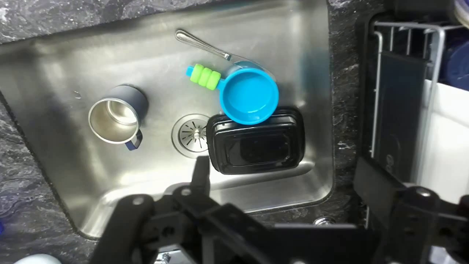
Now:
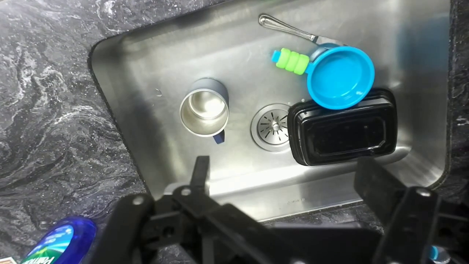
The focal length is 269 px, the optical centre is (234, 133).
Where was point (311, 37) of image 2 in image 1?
[225, 55]
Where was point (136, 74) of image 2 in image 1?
[51, 76]
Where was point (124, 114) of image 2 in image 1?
[33, 116]
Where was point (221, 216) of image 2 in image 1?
on the gripper
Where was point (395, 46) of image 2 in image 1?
[301, 70]
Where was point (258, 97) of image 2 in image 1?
[177, 106]
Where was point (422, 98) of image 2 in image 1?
[320, 120]
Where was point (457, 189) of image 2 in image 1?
[341, 203]
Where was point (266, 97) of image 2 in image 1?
[185, 107]
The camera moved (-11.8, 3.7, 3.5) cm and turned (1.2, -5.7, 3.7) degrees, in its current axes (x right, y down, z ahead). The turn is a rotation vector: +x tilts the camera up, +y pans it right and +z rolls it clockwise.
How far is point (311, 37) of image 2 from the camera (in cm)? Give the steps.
Same point in image 1: (225, 55)
Lens distortion: small
Without the rotation = (225, 55) rotated by (-1.2, 5.7, -3.7) degrees = (247, 61)
Disparity in x = 247 − 311 = -64 px
Pixels from centre = 247 − 234 = 13 px
Depth = (focal length × move right − pixels from centre × move ahead) ÷ disparity = (269 × (-11.8) − 13 × 3.5) ÷ (-64) = (-3174.2 − 45.5) ÷ (-64) = -3219.7 ÷ (-64) = 50.3 cm
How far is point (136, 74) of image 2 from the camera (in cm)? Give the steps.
Same point in image 1: (51, 76)
Lens distortion: small
Without the rotation = (51, 76) rotated by (-1.2, 5.7, -3.7) degrees = (86, 95)
Disparity in x = 86 − 136 = -50 px
Pixels from centre = 86 − 234 = -148 px
Depth = (focal length × move right − pixels from centre × move ahead) ÷ disparity = (269 × (-11.8) − (-148) × 3.5) ÷ (-50) = (-3174.2 − (-518)) ÷ (-50) = -2656.2 ÷ (-50) = 53.1 cm
